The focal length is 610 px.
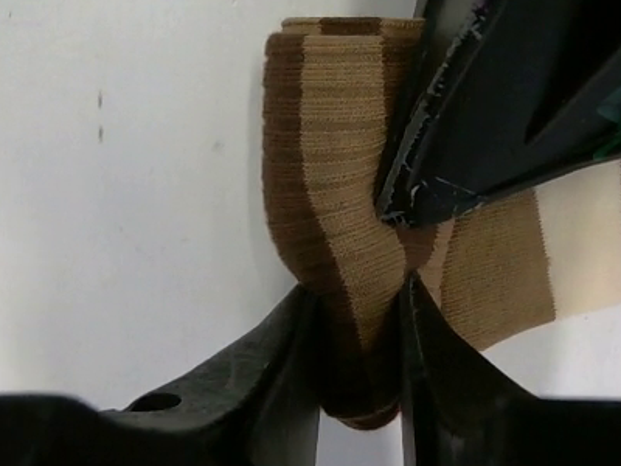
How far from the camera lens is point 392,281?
0.132 metres

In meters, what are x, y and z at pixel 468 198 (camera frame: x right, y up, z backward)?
(0.032, 0.007, -0.121)

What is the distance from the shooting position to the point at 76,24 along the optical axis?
0.143 metres

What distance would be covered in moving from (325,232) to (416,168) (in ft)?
0.074

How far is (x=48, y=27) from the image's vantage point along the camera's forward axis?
0.143 metres

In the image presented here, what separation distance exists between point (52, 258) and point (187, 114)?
2.00 inches

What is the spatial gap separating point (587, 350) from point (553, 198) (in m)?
0.054

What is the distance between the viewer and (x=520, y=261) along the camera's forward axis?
14.8 centimetres

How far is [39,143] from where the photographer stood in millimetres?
152

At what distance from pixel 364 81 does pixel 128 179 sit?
0.067 metres

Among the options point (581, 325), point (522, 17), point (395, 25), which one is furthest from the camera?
point (581, 325)

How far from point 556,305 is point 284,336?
3.22 inches

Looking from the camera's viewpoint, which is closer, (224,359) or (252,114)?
(224,359)

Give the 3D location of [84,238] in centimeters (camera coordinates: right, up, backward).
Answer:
(-5.6, -0.1, -15.9)

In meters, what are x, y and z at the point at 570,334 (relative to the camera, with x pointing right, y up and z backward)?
(0.074, -0.029, -0.167)

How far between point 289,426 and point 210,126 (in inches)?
2.91

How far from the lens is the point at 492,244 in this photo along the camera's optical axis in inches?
5.76

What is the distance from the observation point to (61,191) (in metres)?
0.155

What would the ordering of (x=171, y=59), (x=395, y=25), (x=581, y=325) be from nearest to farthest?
(x=395, y=25) → (x=171, y=59) → (x=581, y=325)

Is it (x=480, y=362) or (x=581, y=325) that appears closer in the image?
(x=480, y=362)

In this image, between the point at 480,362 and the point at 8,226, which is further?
the point at 8,226

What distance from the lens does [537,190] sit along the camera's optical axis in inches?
5.61

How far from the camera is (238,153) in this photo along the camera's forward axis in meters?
0.152
